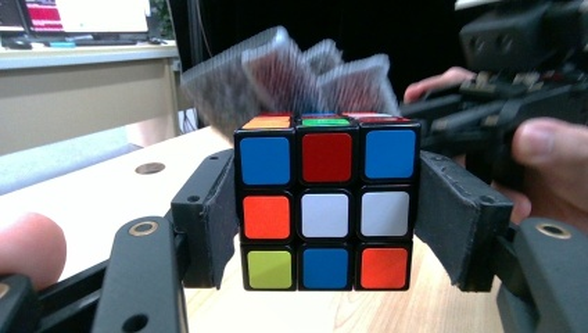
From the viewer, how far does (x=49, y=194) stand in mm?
417

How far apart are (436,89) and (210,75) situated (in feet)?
0.513

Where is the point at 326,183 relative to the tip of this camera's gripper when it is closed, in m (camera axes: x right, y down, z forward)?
(0.001, -0.002, -0.018)

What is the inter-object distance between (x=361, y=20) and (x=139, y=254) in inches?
50.64

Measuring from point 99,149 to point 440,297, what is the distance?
6.771 ft

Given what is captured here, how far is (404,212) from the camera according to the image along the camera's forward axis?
9.6cm

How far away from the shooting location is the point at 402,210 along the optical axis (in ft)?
0.313

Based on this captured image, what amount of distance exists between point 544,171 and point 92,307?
7.88 inches

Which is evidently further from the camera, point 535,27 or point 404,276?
point 535,27

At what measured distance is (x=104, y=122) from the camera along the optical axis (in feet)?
5.120

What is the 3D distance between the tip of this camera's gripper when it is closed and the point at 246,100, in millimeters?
66

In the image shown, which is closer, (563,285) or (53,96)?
(563,285)

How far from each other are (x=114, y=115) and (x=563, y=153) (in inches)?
72.40

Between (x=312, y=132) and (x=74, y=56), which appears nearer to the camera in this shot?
(x=312, y=132)

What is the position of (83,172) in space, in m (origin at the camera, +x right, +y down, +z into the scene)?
(-0.336, 0.010, 0.479)

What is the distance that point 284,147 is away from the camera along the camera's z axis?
92 millimetres

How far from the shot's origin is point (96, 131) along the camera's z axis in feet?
5.029

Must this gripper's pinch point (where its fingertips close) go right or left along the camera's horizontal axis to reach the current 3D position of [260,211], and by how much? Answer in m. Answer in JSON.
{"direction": "left", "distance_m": 0.020}

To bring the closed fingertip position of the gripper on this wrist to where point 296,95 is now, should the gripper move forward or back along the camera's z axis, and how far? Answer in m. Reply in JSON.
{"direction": "forward", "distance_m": 0.033}

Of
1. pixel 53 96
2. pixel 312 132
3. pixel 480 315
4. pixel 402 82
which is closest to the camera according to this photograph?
pixel 312 132

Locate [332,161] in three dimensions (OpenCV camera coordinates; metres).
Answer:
(0.012, -0.001, 0.093)

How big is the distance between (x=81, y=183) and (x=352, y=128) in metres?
0.495

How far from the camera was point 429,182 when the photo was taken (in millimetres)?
88

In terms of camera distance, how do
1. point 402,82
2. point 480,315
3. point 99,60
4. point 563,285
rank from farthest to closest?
point 99,60, point 402,82, point 480,315, point 563,285

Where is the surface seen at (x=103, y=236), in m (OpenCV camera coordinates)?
(-0.219, 0.081, 0.343)

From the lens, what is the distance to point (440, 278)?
0.310 meters

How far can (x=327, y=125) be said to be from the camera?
0.300 ft
